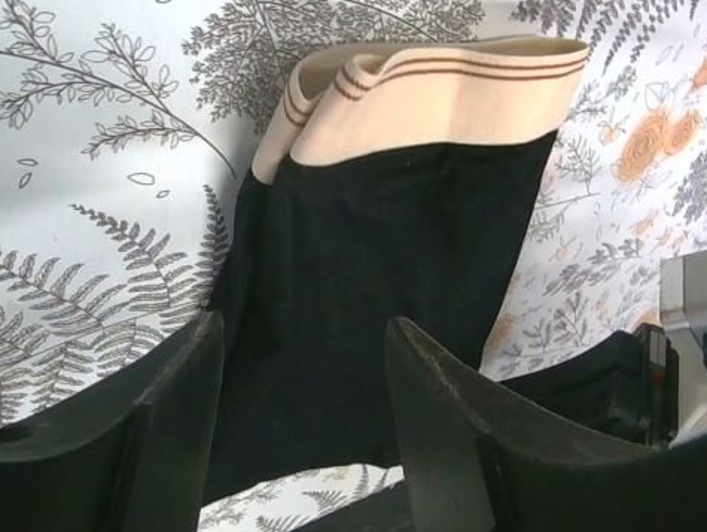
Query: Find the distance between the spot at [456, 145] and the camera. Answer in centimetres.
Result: 24.6 centimetres
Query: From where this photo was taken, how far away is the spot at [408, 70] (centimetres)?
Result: 19.4 centimetres
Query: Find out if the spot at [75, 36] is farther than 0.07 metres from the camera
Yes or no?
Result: Yes
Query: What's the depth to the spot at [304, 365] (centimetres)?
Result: 25.8 centimetres
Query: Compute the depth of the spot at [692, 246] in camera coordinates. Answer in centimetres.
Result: 49.3 centimetres
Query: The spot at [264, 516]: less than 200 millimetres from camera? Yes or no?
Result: No
